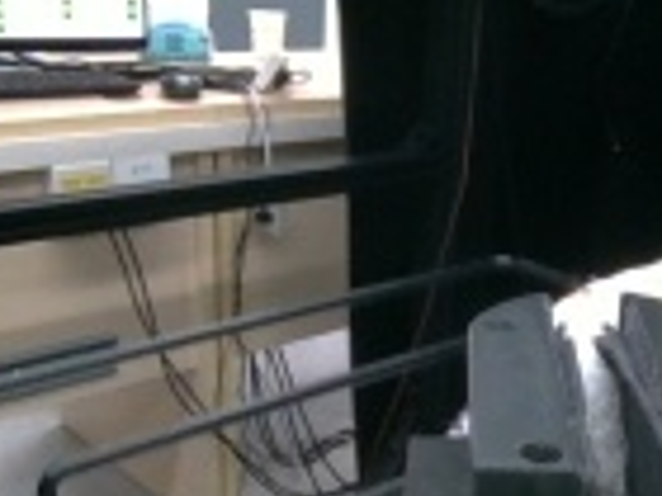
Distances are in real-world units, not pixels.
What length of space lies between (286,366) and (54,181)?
563 millimetres

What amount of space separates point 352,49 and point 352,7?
0.054m

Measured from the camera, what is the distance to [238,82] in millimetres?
1706

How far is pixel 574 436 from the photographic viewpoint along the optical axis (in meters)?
0.082

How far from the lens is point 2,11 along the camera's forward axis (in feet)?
5.526

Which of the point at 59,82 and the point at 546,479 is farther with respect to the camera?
the point at 59,82

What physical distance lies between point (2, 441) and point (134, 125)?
889mm

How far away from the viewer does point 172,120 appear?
152.2cm

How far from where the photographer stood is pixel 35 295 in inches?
58.68

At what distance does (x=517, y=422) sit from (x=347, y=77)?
132.3 centimetres

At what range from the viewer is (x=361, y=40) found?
1377mm

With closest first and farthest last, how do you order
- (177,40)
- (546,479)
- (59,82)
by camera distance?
1. (546,479)
2. (59,82)
3. (177,40)

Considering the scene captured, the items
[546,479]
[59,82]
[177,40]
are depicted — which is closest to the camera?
[546,479]

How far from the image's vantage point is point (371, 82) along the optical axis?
1.399 m

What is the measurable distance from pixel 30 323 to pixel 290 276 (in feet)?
1.372

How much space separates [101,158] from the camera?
4.790 ft

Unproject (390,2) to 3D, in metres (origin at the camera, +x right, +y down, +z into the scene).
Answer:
(0.083, -0.319, 1.372)

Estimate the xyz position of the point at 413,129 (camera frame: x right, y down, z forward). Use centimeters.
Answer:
(11.9, -16.2, 143.5)

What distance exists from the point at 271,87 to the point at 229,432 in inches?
22.29

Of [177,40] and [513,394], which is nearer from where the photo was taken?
[513,394]

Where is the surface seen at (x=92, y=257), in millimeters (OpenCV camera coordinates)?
(-331, 17, 1524)

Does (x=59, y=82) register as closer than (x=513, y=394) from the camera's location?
No

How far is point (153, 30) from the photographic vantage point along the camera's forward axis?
1.966 m
